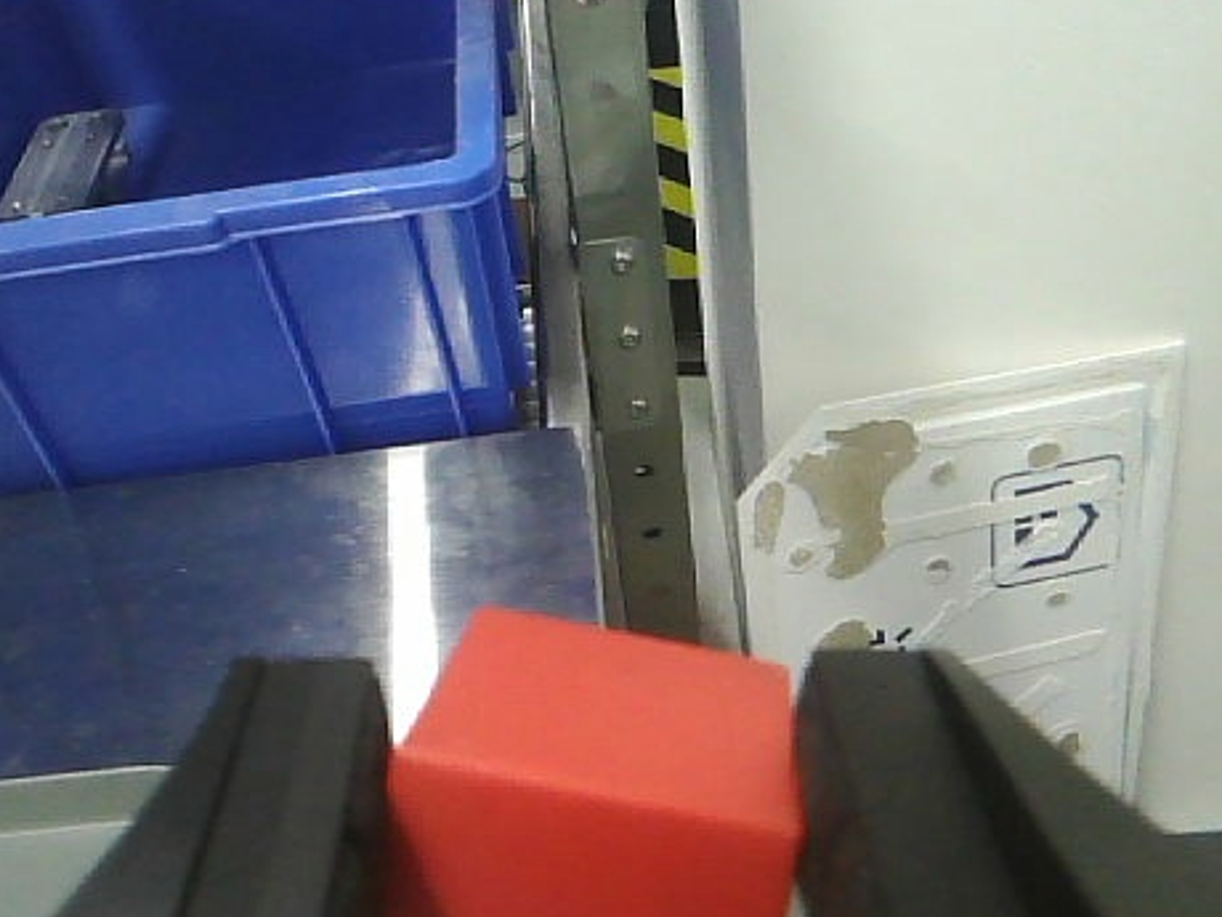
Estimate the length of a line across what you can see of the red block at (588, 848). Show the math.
True size ≈ 2.8 cm
Endpoints: (397, 835), (792, 862)
Apparent size = √((792 - 397)² + (862 - 835)²) = 396 px
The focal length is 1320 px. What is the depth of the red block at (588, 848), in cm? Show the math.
Distance = focal length · true size / apparent size = 1320 · 2.8 / 396 = 9.3 cm
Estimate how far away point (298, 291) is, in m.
0.608
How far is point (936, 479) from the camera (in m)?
0.932
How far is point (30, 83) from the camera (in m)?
0.913
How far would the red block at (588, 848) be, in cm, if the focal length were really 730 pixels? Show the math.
Distance = focal length · true size / apparent size = 730 · 2.8 / 396 = 5.2 cm
